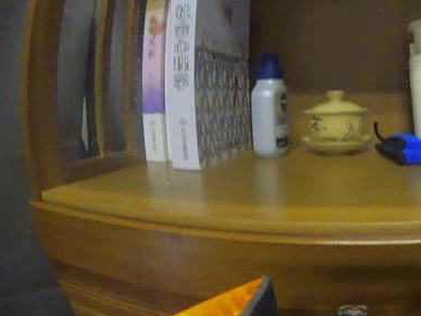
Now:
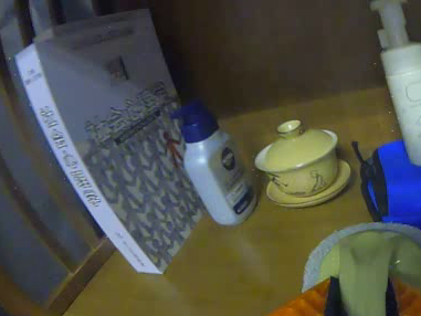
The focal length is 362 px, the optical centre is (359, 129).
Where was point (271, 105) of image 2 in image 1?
[311, 92]
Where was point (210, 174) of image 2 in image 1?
[270, 105]
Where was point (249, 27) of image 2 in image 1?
[314, 30]
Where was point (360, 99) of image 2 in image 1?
[382, 101]
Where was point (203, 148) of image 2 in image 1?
[271, 84]
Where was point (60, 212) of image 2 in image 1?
[120, 104]
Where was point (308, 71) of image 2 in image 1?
[348, 71]
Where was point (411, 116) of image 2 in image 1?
out of view
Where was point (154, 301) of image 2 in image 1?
[189, 180]
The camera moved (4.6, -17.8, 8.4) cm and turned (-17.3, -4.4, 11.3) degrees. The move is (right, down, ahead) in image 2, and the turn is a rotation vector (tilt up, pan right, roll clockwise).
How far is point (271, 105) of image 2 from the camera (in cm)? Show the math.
Same point in image 1: (311, 92)
Lens distortion: too large to triangulate
Estimated depth ≈ 41.8 cm
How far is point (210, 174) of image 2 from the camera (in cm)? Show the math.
Same point in image 1: (270, 105)
Lens distortion: too large to triangulate
Estimated depth ≈ 30.0 cm
